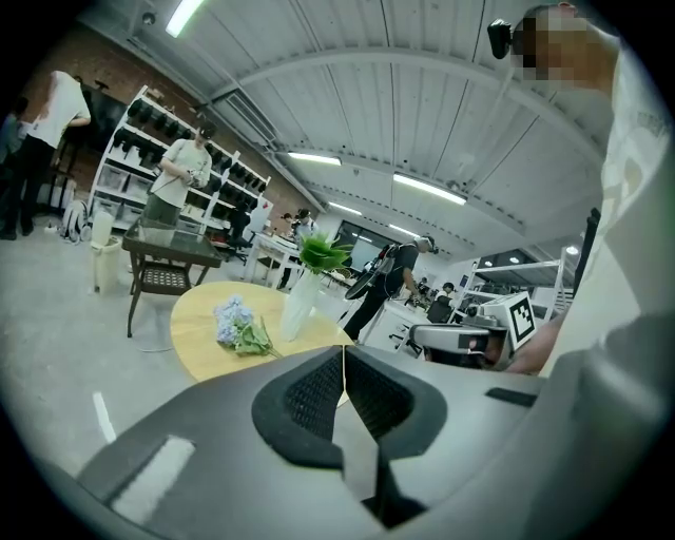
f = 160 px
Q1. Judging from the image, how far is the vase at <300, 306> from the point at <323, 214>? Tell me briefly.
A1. Around 5.00 m.

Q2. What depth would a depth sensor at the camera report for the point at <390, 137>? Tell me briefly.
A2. Somewhere near 1.90 m.

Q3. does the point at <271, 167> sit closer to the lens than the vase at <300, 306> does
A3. no

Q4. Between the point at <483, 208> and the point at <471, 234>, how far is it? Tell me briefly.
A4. Somewhere around 1.46 m.

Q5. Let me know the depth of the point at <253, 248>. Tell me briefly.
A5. The point at <253, 248> sits about 2.31 m away.

